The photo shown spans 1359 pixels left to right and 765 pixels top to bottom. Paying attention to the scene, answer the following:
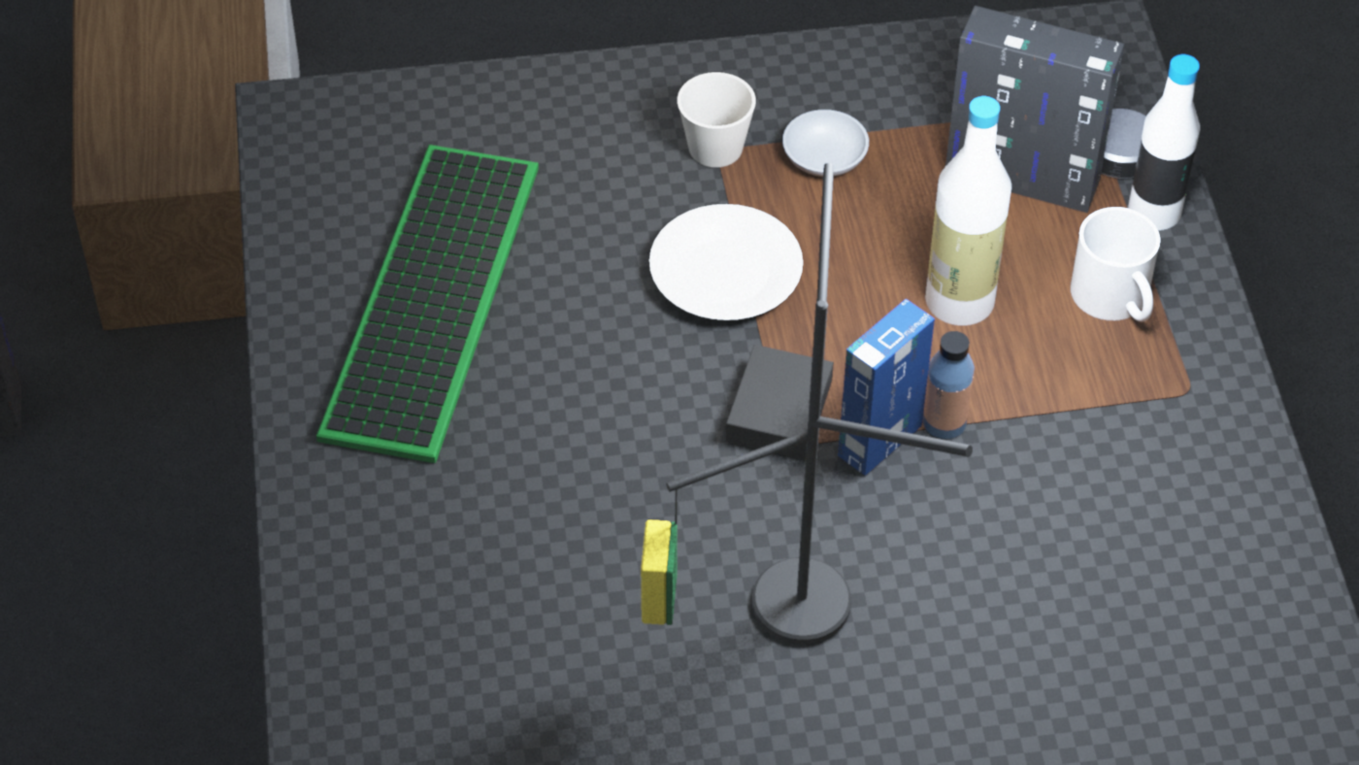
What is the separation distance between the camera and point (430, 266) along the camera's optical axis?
9.936 feet

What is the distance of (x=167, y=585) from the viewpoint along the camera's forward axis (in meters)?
3.861

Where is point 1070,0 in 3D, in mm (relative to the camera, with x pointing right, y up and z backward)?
(659, 644, -4612)

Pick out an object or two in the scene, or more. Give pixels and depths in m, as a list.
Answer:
- box [775, 400]: 2.889 m

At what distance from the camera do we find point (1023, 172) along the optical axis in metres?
3.088

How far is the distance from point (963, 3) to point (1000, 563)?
1990 mm

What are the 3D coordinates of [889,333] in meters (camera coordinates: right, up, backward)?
(0.212, 0.049, -2.758)

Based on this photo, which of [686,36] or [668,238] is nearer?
[668,238]

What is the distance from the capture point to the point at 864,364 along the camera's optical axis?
8.984ft

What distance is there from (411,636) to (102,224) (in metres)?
1.434

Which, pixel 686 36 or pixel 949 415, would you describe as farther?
pixel 686 36

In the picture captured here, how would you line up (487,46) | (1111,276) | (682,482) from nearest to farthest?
(682,482)
(1111,276)
(487,46)

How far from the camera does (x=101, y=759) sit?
3683 mm

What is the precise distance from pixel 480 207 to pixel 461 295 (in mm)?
134

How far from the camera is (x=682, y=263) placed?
304.6 cm

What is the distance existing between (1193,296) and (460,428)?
82.3cm

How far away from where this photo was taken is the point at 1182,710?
2692 millimetres

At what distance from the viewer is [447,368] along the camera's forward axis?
9.638ft
